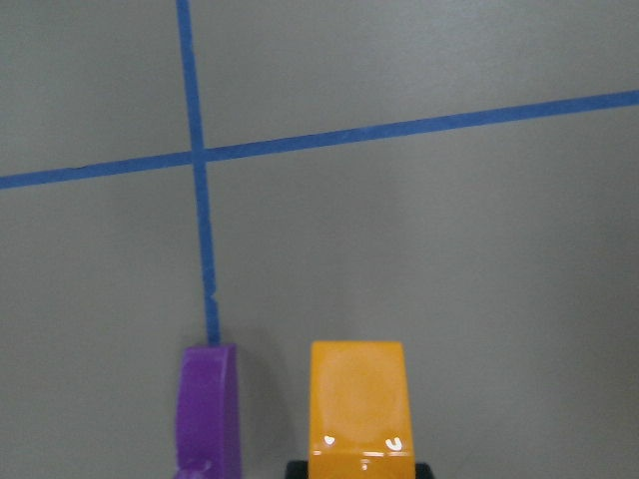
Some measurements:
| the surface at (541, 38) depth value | 32.0 centimeters |
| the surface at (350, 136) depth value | 32.9 centimeters |
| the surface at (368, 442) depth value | 14.1 centimeters |
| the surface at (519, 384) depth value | 30.4 centimeters |
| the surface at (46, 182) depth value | 35.4 centimeters |
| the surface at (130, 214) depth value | 34.4 centimeters |
